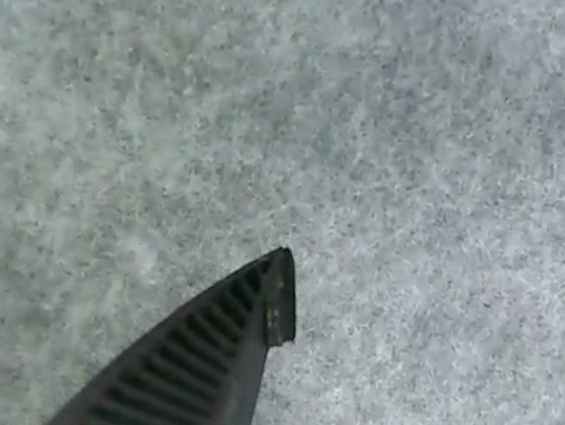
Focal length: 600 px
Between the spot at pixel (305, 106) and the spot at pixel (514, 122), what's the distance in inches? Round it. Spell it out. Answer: two inches
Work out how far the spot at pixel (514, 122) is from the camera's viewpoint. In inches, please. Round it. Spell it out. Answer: six inches
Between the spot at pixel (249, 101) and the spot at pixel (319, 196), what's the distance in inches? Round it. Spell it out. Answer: one inch
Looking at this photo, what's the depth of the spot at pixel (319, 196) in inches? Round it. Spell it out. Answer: six inches
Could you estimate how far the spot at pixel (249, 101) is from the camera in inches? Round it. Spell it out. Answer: six inches
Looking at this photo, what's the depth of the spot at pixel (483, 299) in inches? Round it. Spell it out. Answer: six inches
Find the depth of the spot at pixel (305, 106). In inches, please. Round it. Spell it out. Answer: six inches
